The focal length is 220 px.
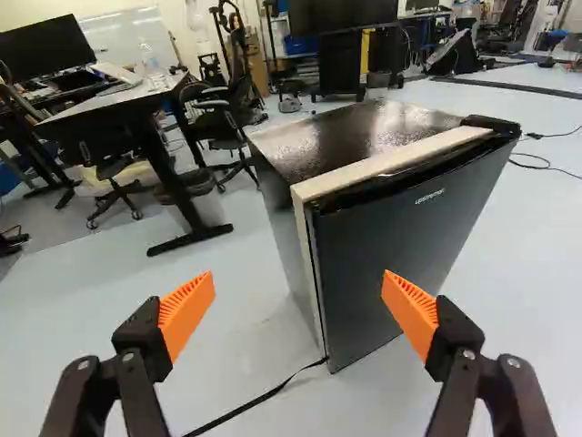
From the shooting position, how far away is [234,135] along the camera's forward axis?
5.062ft

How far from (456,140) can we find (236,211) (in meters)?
1.509

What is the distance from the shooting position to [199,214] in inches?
54.77

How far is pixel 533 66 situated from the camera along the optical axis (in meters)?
4.230

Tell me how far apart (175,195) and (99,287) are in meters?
0.781

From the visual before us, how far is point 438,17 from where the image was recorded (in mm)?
4919

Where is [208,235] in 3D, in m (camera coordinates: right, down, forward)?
(-0.623, 0.047, 1.469)

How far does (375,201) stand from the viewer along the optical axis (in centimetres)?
34.5

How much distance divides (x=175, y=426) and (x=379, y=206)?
1.033 metres

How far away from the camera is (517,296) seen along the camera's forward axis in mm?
955

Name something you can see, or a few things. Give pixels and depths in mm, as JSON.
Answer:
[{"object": "hinge cover", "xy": [492, 126], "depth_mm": 429}]

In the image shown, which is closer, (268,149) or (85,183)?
(268,149)

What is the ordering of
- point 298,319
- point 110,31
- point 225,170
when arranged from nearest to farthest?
point 298,319 < point 225,170 < point 110,31

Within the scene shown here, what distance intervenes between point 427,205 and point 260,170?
1.286 feet

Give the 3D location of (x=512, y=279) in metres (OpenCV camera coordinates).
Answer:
(1.020, 0.242, 1.021)

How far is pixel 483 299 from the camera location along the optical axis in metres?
0.967

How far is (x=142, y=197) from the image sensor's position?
206.4 cm

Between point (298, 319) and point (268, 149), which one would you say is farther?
point (298, 319)
